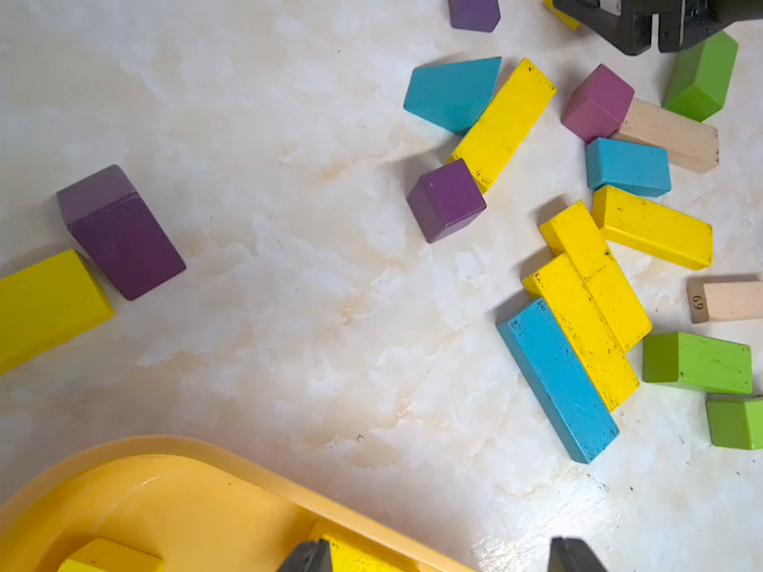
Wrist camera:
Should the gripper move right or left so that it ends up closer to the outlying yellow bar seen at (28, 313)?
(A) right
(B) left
B
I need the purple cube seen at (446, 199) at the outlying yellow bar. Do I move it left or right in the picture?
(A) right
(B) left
B
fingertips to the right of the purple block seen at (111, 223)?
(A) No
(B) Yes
B
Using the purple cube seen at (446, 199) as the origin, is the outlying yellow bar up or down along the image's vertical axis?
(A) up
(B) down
B
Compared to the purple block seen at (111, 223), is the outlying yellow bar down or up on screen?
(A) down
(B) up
A
